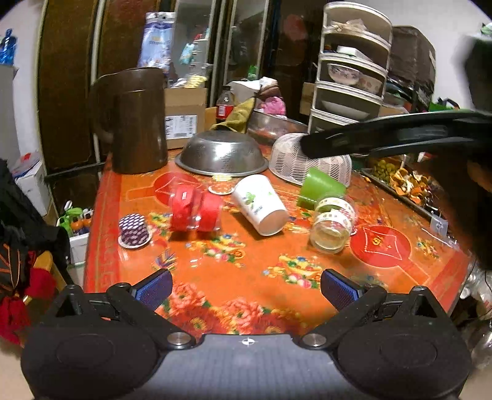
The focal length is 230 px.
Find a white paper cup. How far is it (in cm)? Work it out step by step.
Position in the image: (255, 196)
Edges: (242, 179), (280, 230)
Apparent span = √((280 - 242)² + (230 - 179)²) = 64 px
Actual span ≈ 10.1 cm
Distance = focal length × actual span / apparent span = 230 × 10.1 / 64 = 36.3 cm
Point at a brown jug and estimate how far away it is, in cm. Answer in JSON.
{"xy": [125, 100], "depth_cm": 42.4}
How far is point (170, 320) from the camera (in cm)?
22.0
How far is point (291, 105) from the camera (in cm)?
141.5
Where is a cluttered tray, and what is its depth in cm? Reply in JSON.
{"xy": [366, 171], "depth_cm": 67.8}
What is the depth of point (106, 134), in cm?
45.7
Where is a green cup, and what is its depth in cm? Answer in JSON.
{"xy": [318, 184], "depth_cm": 41.7}
